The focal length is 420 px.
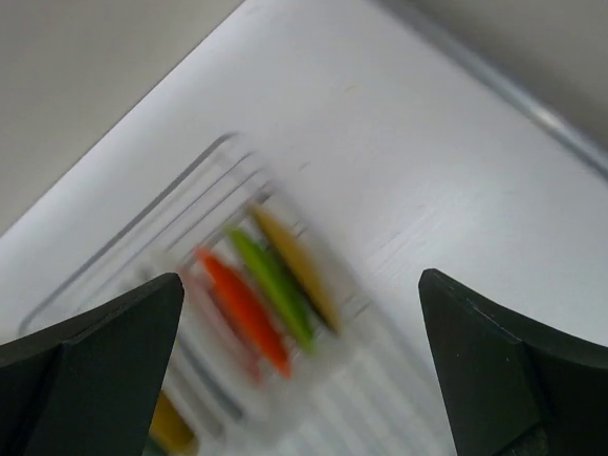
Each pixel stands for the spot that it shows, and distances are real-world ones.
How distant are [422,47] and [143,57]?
1.181 feet

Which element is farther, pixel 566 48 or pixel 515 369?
pixel 566 48

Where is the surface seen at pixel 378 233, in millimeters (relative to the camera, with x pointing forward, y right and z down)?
(439, 80, 6)

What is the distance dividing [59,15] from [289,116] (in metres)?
0.275

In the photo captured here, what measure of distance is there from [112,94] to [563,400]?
0.623m

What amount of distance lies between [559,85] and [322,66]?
26.3cm

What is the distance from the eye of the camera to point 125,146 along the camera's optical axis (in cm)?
58.3

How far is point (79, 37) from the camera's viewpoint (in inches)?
19.08

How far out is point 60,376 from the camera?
0.262 feet

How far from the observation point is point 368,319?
1.386ft

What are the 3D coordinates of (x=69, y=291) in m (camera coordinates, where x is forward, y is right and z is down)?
(0.558, -0.313, 0.085)

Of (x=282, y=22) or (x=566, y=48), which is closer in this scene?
(x=566, y=48)

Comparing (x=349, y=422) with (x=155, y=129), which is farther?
(x=155, y=129)

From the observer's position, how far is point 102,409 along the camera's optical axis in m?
0.095

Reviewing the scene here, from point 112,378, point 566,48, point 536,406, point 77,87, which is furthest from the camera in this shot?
point 77,87

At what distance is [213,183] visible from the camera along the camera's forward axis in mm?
518

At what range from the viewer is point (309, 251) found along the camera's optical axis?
0.459 meters

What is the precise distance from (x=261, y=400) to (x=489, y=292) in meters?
0.258

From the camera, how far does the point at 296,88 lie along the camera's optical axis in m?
0.512

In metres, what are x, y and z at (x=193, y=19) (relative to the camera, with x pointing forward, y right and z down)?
(0.551, -0.147, -0.279)

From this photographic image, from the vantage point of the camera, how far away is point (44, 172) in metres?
0.594

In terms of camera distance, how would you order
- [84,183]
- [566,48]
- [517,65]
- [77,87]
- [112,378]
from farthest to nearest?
[84,183], [77,87], [517,65], [566,48], [112,378]

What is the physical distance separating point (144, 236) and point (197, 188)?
95mm
